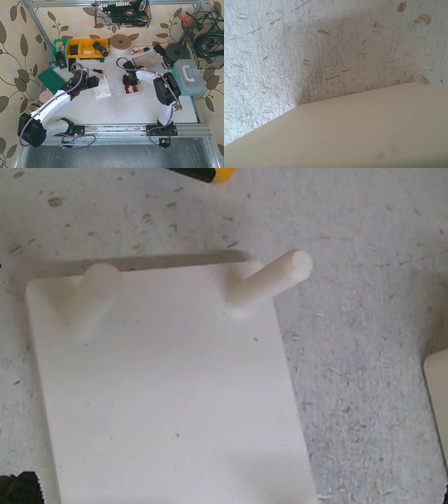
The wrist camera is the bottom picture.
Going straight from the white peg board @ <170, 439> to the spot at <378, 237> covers 19.4 cm.
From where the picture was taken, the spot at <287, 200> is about 30.4 cm away.
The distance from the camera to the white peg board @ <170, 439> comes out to 23.1 cm.
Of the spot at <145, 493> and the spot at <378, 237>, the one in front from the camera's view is the spot at <145, 493>.
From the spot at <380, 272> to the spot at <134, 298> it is 16.8 cm.
